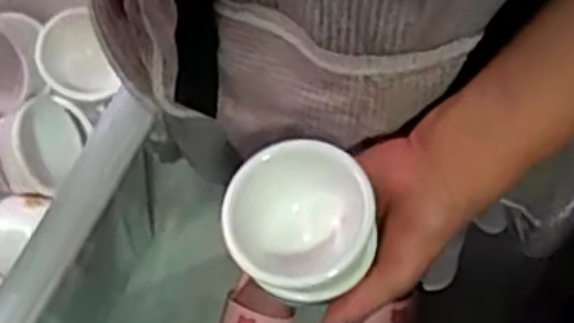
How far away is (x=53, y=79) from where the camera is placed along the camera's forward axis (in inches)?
27.73

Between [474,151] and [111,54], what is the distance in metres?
0.30

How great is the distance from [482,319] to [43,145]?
0.81 metres

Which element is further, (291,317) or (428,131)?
(291,317)

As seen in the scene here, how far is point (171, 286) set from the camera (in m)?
1.27

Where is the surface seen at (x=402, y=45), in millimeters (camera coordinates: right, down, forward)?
(62, -62, 467)

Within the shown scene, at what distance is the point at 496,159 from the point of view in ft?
1.51

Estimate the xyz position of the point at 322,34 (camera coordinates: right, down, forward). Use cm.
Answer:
(1.9, -6.8, 47.4)

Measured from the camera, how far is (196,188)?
4.340 ft

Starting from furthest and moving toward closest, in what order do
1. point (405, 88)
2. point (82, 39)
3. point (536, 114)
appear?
point (82, 39) → point (405, 88) → point (536, 114)

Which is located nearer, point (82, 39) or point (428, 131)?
point (428, 131)

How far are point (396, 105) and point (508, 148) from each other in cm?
7.7

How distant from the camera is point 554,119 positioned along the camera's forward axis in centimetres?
44.3

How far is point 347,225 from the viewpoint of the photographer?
0.48 metres

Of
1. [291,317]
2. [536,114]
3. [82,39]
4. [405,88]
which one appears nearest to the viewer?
[536,114]

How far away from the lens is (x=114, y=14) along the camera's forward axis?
621mm

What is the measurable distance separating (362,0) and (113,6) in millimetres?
231

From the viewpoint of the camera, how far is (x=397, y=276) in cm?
47.4

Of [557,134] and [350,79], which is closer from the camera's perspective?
[557,134]

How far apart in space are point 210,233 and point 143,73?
68.7cm

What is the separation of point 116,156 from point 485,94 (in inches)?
11.91

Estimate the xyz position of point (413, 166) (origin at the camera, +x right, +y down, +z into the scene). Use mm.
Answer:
(70, 3, 480)

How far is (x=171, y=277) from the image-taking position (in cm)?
126.7
